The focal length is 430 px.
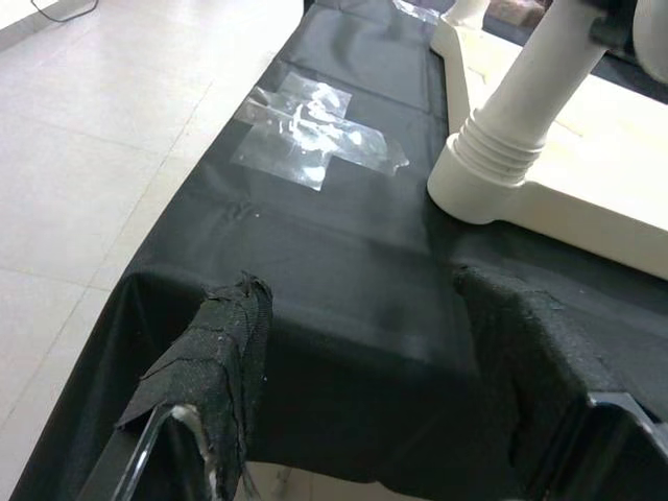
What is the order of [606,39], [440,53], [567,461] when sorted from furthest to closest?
[440,53] → [606,39] → [567,461]

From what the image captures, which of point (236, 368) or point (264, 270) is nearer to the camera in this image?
point (236, 368)

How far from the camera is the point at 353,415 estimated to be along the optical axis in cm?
22.1

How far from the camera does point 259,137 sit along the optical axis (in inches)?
11.44

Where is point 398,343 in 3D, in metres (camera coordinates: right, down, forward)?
(0.029, 0.046, 0.207)

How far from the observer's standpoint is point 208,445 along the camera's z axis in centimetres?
6.3

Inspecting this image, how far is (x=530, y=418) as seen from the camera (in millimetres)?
70

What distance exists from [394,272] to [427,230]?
0.05 meters

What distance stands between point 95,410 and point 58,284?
786mm

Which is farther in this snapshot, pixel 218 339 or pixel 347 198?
pixel 347 198

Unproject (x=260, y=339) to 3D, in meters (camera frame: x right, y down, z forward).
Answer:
(-0.017, 0.019, 0.090)

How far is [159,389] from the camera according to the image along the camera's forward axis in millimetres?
62

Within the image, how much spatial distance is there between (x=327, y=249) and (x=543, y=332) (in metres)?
0.17

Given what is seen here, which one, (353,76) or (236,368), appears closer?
(236,368)

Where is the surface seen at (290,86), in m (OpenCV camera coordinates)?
(-0.040, -0.138, 0.355)

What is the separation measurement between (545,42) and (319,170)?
148 millimetres

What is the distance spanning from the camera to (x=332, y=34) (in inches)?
18.59

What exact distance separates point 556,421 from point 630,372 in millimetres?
224

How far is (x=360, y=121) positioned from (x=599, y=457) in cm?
31.6

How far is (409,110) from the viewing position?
38.9 cm

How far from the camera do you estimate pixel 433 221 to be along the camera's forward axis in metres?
0.28

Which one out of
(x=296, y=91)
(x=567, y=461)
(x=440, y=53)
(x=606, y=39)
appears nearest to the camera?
(x=567, y=461)

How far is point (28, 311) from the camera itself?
805 mm
